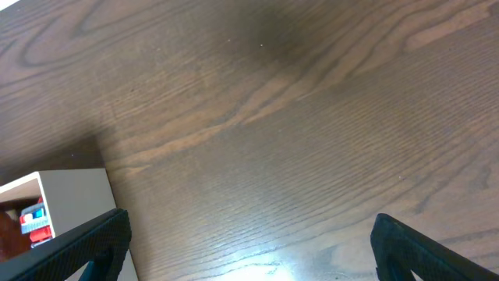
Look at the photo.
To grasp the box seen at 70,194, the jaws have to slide left.
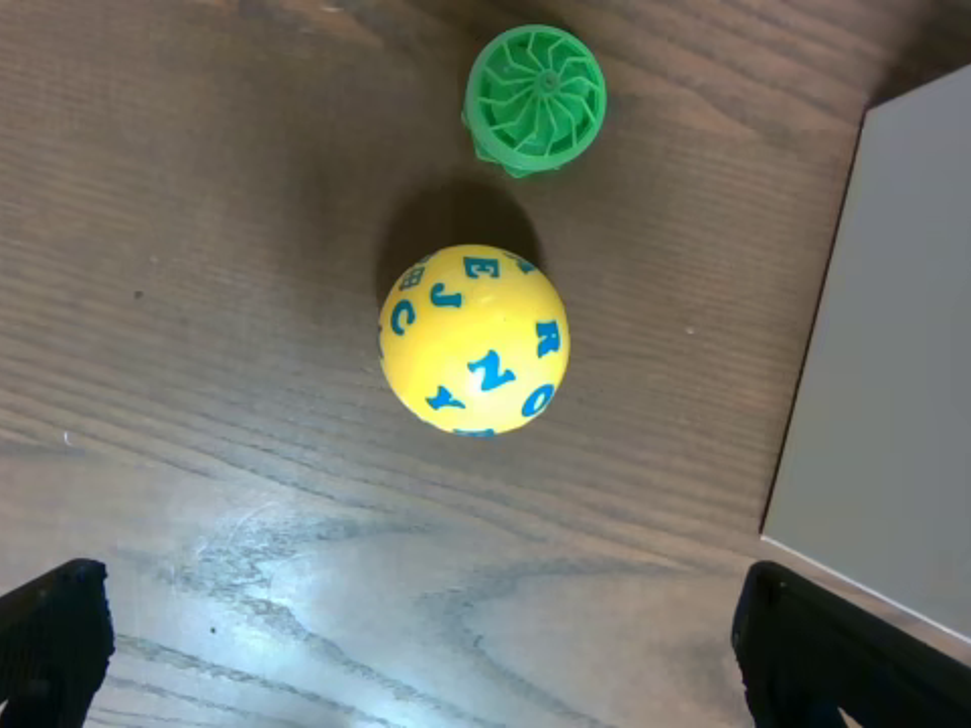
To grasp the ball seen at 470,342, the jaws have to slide right.
